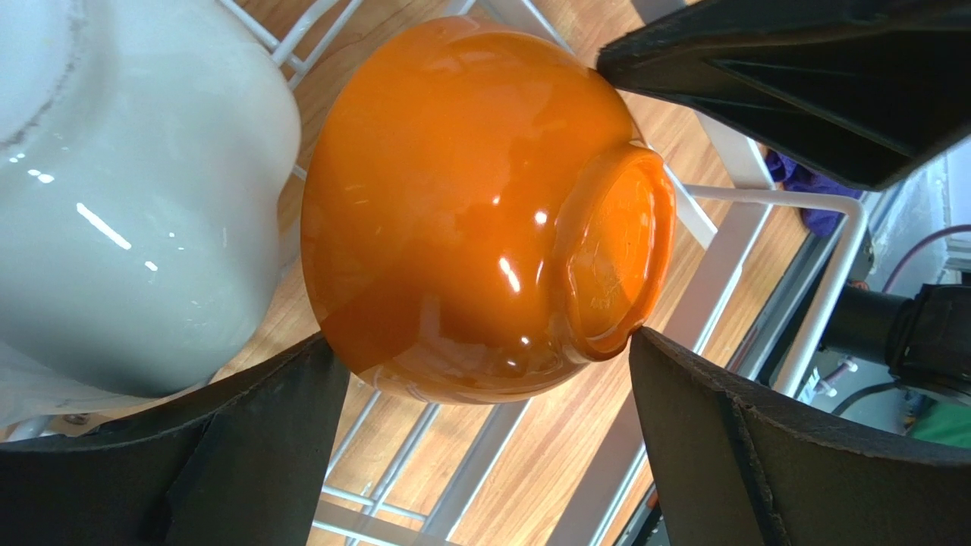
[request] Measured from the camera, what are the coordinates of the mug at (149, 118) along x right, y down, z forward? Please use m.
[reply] -0.048, -0.022, 0.068
